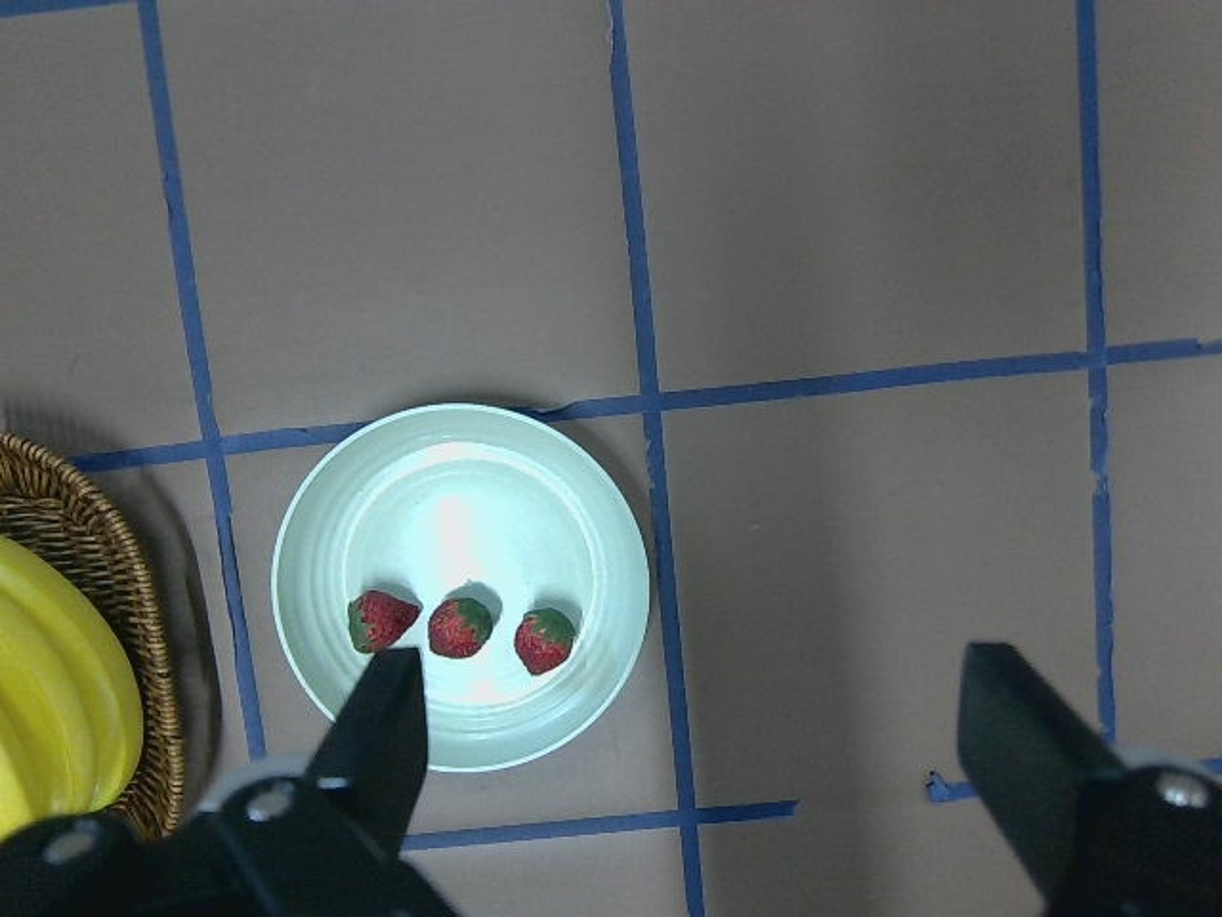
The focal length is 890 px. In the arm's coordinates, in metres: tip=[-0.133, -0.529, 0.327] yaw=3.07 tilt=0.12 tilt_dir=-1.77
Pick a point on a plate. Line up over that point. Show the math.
Plate: pixel (443, 501)
Spot straight below the gripper: (652, 472)
Error right in the picture: about -0.112 m
Error up in the picture: about -0.013 m
Picture right, in the arm's axes = (cos(yaw), sin(yaw)) = (cos(3.07), sin(3.07)) = (-0.997, 0.072)
Picture up, in the arm's axes = (-sin(yaw), cos(yaw)) = (-0.072, -0.997)
Move = error right * picture right + error up * picture up = -0.112 * (-0.997, 0.072) + (-0.013) * (-0.072, -0.997) = (0.113, 0.005) m
New position = tip + move = (-0.133, -0.529) + (0.113, 0.005) = (-0.020, -0.524) m
Length of the move = sqrt(0.113^2 + 0.005^2) = 0.113 m
Lined up already (within 0.02 m)? 0.113 >= 0.02, so no
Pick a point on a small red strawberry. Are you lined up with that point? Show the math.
Small red strawberry: pixel (545, 635)
Spot straight below the gripper: (652, 472)
Error right in the picture: about -0.057 m
Error up in the picture: about -0.080 m
Picture right, in the arm's axes = (cos(yaw), sin(yaw)) = (cos(3.07), sin(3.07)) = (-0.997, 0.072)
Picture up, in the arm's axes = (-sin(yaw), cos(yaw)) = (-0.072, -0.997)
Move = error right * picture right + error up * picture up = -0.057 * (-0.997, 0.072) + (-0.080) * (-0.072, -0.997) = (0.063, 0.076) m
New position = tip + move = (-0.133, -0.529) + (0.063, 0.076) = (-0.070, -0.453) m
Length of the move = sqrt(0.063^2 + 0.076^2) = 0.099 m
Lined up (within 0.02 m)? 0.099 >= 0.02, so no
